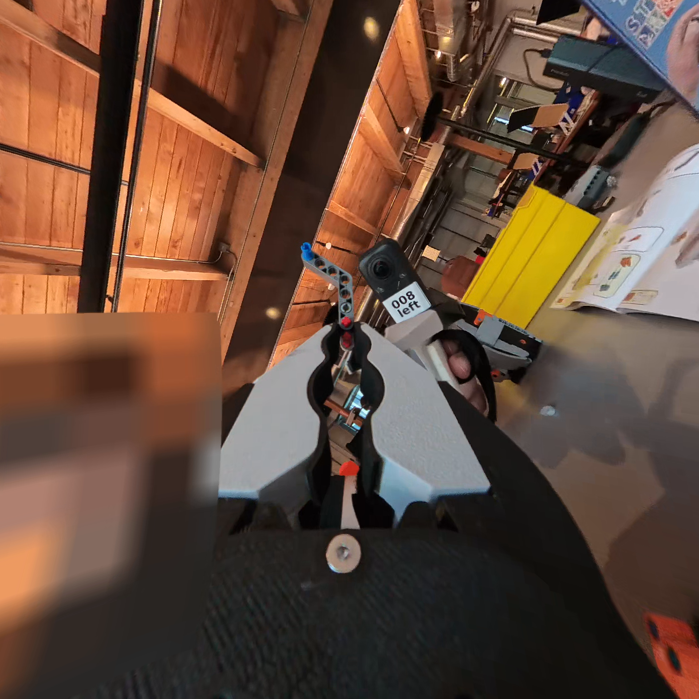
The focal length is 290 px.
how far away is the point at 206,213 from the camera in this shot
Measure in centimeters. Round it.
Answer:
It's about 309 cm away.
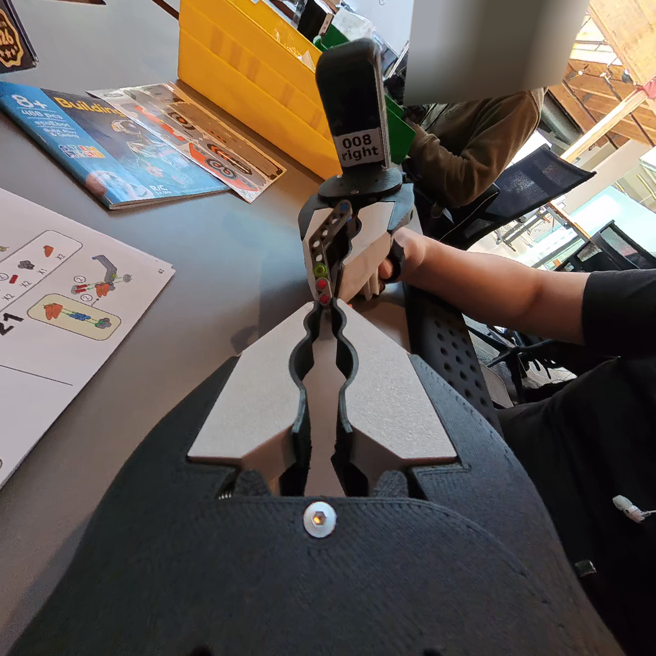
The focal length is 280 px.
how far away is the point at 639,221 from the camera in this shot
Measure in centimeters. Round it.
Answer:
It's about 416 cm away.
